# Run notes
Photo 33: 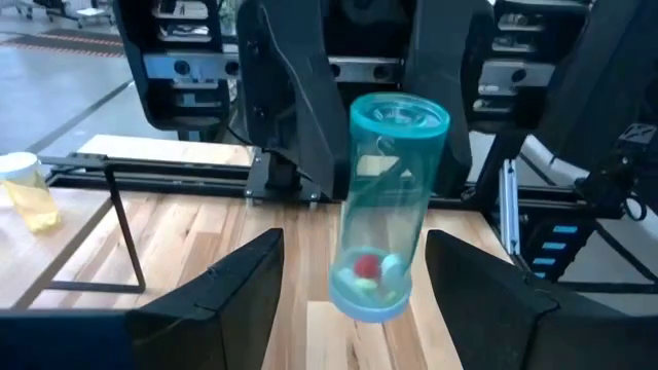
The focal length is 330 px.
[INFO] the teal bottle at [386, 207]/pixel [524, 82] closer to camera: The teal bottle at [386, 207].
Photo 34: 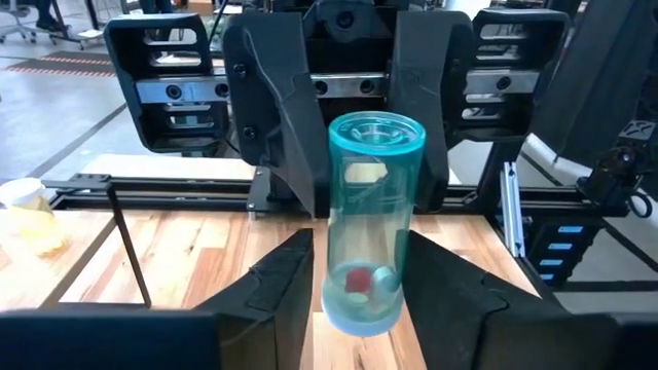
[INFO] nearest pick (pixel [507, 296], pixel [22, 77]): Pixel [507, 296].
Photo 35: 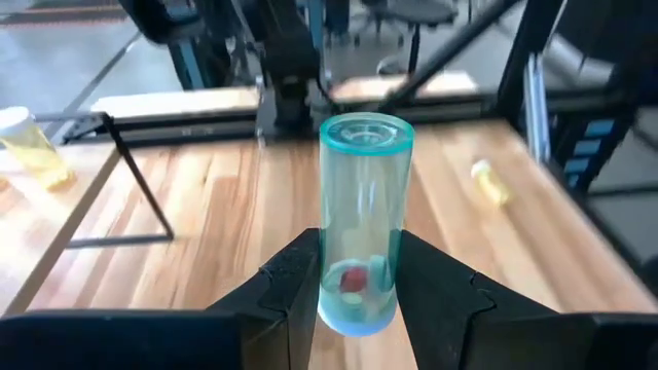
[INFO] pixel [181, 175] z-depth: 49.7 centimetres.
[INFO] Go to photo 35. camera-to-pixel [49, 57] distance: 291.8 centimetres.
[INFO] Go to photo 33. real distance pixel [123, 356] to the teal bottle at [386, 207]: 6.4 centimetres.
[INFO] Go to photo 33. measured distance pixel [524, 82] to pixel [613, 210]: 65.6 centimetres.
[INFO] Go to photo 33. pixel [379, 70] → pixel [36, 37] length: 540.8 centimetres.
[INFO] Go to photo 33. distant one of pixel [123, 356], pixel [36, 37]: Pixel [36, 37].
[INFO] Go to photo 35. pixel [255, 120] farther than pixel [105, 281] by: 20.4 centimetres.
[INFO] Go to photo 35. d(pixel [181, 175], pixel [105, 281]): 18.0 centimetres.
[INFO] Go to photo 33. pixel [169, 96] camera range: 15.1 centimetres.
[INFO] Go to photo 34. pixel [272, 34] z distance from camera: 11.3 centimetres.
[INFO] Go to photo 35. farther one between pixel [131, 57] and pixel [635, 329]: Pixel [131, 57].
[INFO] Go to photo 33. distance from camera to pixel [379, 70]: 14.3 centimetres.
